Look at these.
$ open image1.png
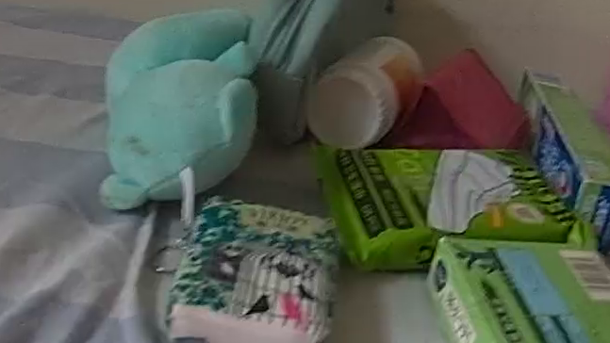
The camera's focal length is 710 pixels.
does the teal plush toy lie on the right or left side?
Left.
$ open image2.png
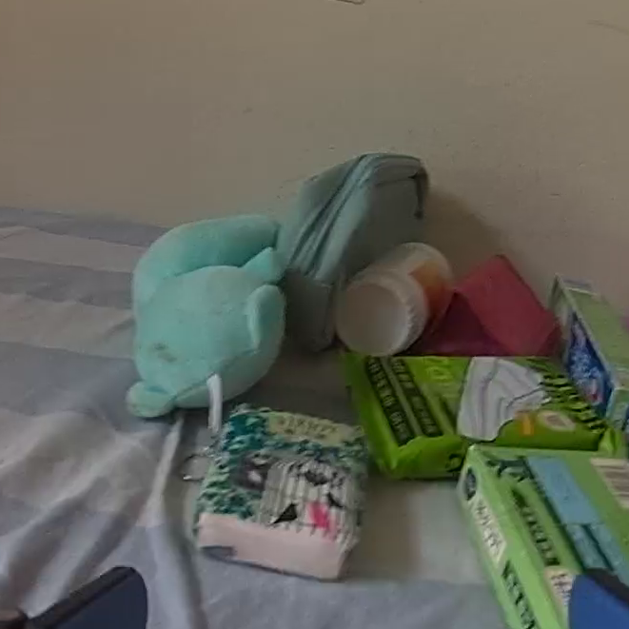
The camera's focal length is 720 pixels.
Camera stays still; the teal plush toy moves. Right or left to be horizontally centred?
Right.
